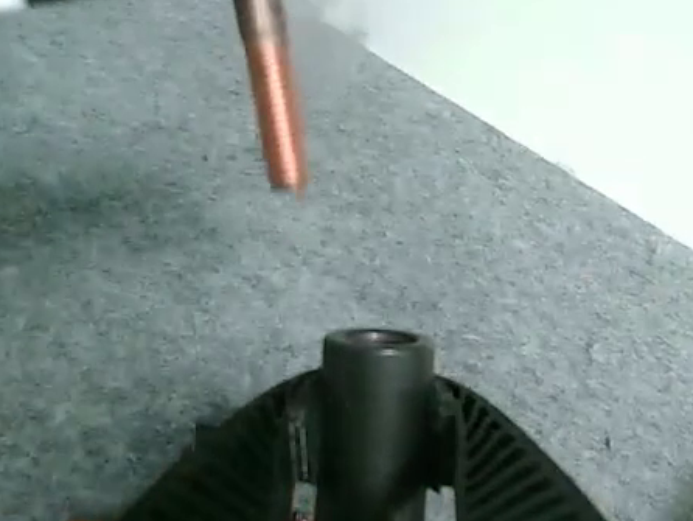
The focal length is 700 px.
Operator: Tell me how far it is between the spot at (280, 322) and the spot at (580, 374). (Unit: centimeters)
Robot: Close to 13.8 cm.
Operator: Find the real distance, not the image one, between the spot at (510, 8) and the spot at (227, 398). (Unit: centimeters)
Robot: 33.6 cm
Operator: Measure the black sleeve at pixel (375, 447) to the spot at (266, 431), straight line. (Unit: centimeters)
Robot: approx 1.7 cm
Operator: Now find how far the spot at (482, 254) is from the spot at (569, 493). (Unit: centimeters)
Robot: That's roughly 28.0 cm.
